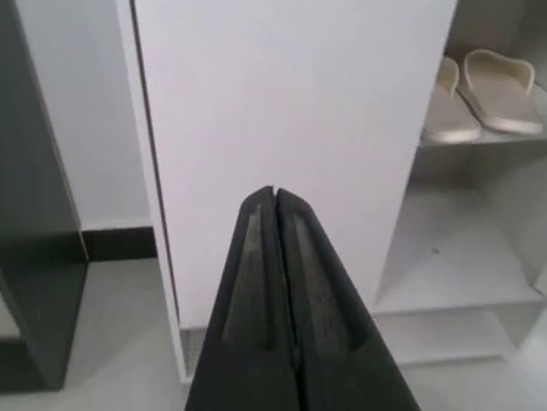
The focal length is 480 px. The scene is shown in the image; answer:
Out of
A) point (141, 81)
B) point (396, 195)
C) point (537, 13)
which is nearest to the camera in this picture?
point (141, 81)

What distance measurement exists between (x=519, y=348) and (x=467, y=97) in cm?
35.5

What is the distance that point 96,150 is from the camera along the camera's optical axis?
68.4 centimetres

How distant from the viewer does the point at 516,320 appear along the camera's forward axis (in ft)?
2.20

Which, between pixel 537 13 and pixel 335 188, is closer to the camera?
pixel 335 188

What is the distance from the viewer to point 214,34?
1.174 feet

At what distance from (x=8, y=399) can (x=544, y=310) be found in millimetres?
710

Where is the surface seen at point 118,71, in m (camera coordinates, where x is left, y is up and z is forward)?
(0.205, 0.176, 0.622)

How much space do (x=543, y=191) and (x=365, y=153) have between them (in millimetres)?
304

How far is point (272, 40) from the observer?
1.206ft

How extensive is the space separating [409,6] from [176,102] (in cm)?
19.1

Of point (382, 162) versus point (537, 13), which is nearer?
point (382, 162)

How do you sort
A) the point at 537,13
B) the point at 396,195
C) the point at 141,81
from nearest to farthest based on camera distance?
the point at 141,81
the point at 396,195
the point at 537,13

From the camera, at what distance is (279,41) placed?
1.212ft

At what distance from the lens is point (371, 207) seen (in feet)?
1.60

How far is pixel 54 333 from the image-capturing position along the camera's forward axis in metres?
0.61

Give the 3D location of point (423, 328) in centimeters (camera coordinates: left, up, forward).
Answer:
(-21.1, -17.5, 69.0)

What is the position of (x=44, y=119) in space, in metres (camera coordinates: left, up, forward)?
(0.313, 0.117, 0.635)

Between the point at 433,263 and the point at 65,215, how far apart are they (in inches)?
20.79

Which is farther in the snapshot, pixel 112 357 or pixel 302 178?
pixel 112 357

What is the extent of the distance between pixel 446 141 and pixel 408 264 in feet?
0.67

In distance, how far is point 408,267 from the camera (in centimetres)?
64.2

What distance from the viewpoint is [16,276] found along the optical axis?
50.9 cm
